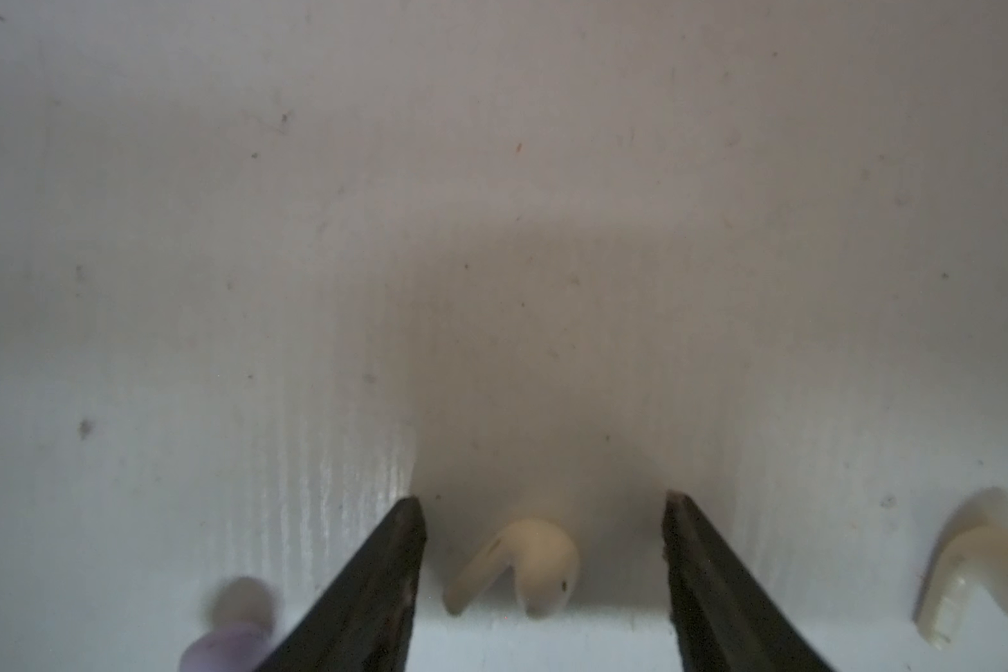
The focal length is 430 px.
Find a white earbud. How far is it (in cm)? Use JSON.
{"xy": [520, 566], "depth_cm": 9.9}
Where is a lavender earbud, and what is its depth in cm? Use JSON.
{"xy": [232, 627], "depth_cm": 9.3}
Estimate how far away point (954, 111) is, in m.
0.09
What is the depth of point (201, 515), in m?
0.10
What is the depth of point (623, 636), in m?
0.10
